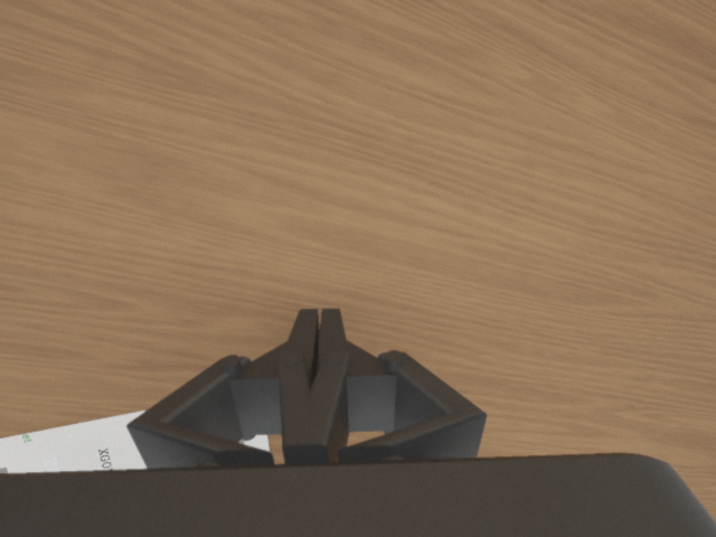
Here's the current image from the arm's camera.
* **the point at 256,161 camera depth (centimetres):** 12.2
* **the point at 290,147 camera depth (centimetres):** 12.4
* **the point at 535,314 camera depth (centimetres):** 15.9
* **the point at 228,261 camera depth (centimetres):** 12.5
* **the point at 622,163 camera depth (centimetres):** 15.8
